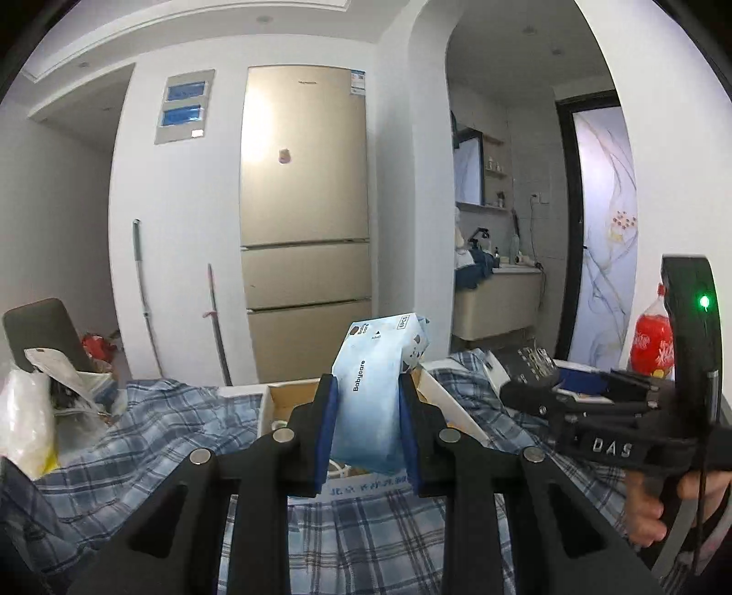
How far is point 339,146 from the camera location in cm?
101.5

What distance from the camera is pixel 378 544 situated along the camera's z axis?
0.181 meters

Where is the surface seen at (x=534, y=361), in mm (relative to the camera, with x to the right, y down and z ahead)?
(129, 40, 186)

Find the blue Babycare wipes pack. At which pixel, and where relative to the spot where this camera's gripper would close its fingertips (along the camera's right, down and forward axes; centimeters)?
(374, 389), offset (0.4, -0.1, -1.5)

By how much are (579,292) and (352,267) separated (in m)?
1.640

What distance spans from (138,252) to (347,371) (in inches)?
68.43

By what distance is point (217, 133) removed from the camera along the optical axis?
1224mm

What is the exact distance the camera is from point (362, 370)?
0.125 m

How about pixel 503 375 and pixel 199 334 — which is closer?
pixel 503 375

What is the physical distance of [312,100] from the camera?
3.026 ft

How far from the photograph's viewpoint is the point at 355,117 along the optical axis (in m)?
1.001

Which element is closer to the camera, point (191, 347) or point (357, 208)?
point (357, 208)

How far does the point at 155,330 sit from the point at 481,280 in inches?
75.65

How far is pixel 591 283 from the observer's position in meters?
1.483

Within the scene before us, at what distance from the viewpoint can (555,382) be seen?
7.01 inches

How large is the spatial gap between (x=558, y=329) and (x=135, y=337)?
2927 millimetres

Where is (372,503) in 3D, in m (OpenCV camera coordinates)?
(0.006, 0.193, 0.231)
